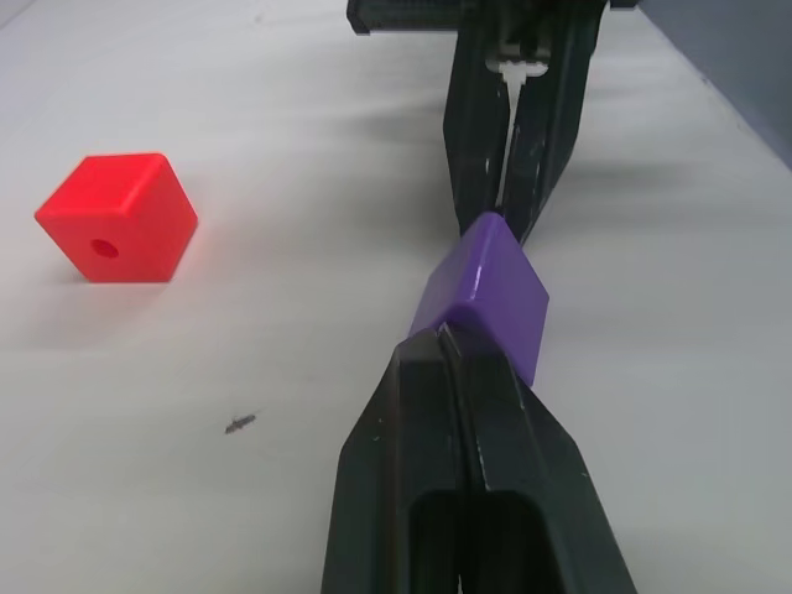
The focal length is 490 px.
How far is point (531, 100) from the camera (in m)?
0.129
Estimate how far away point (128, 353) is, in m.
0.135
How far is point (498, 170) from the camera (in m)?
0.130
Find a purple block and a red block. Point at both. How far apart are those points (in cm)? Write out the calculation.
Purple block: at (485, 290), depth: about 9.7 cm
Red block: at (121, 219), depth: about 13.2 cm
Gap across the image: about 9.4 cm
Depth gap = 13.2 - 9.7 = 3.5 cm
Straight-line distance = sqrt(gap across the image^2 + depth gap^2) = sqrt(9.4^2 + 3.5^2) = 10.0 cm
